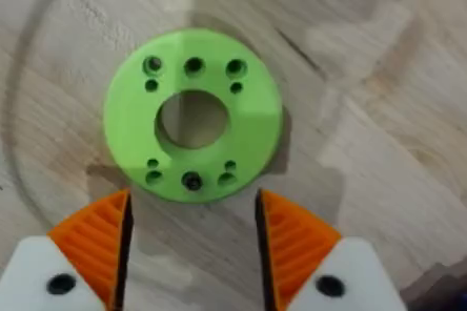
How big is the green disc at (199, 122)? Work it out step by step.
Actual span ≈ 8.6 cm
Endpoints: (131, 54), (254, 178)
Span in pixels = √((254 - 131)² + (178 - 54)²) = 175 px
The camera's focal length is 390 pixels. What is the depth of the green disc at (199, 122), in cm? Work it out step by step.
Distance = focal length · actual span / span in pixels = 390 · 8.6 / 175 = 19.2 cm
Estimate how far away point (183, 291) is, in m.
0.26
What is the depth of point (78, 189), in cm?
22.9
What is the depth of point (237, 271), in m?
0.25
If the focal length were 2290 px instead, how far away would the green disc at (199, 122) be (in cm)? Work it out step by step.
Distance = focal length · actual span / span in pixels = 2290 · 8.6 / 175 = 112.5 cm
